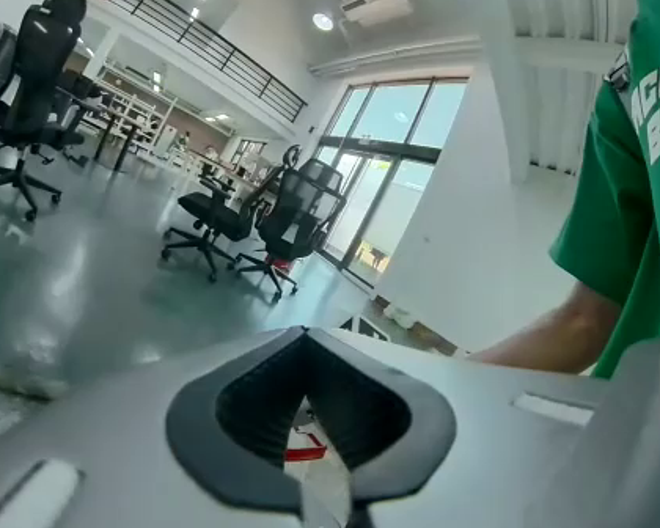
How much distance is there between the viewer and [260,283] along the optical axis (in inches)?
80.60

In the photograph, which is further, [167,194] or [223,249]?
[167,194]

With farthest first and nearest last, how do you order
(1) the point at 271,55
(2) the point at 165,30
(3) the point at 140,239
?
(1) the point at 271,55
(2) the point at 165,30
(3) the point at 140,239

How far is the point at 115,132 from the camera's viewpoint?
3052 mm

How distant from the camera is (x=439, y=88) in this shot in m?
3.71

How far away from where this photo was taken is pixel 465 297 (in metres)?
2.89

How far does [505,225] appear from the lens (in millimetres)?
2674

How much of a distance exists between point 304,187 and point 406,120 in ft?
12.58

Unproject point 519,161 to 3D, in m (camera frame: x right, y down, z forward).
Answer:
(2.190, -1.046, 2.180)

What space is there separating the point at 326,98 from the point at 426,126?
322.9 cm

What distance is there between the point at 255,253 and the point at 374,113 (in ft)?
14.46

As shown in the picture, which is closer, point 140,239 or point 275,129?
point 140,239

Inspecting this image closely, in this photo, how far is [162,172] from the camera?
12.861 feet

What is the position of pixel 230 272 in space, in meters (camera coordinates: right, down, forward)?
(-0.828, 0.092, 1.904)

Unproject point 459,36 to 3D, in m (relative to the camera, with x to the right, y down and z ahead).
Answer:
(2.402, -3.722, 2.693)

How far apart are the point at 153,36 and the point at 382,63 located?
16.932 feet

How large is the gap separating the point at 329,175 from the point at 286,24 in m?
6.25

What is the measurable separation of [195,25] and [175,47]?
0.83 m

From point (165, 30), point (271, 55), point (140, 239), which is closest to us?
point (140, 239)

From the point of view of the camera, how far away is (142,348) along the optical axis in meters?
0.79

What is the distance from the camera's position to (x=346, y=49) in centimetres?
473.9

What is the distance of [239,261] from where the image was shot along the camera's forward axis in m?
2.18

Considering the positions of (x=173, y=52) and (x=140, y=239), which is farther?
(x=173, y=52)
